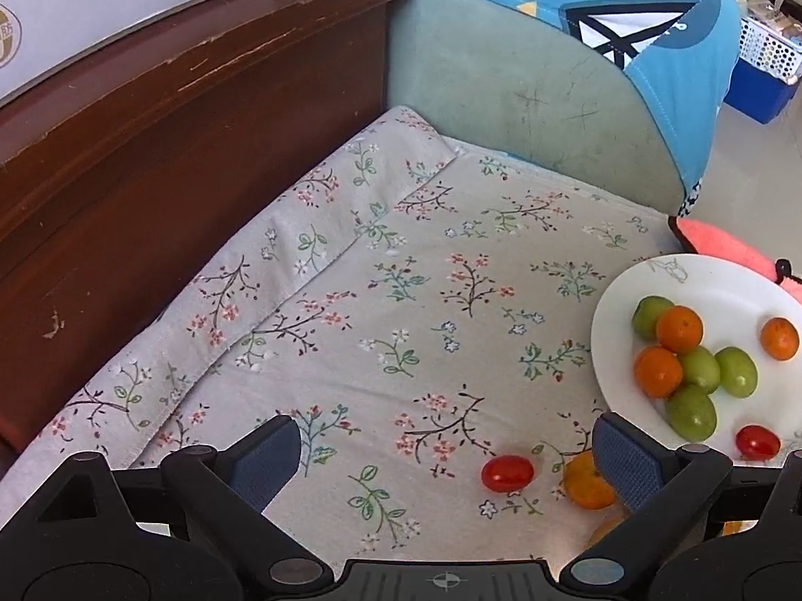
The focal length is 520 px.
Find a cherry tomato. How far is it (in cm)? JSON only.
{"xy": [507, 473], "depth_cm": 25.1}
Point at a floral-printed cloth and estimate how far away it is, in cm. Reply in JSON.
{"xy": [422, 351], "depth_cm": 31.5}
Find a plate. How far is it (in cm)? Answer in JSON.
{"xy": [801, 398], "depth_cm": 29.9}
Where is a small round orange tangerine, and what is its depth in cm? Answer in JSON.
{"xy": [679, 330], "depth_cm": 29.0}
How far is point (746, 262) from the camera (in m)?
0.384
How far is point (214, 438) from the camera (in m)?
0.263
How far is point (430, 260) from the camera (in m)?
0.376
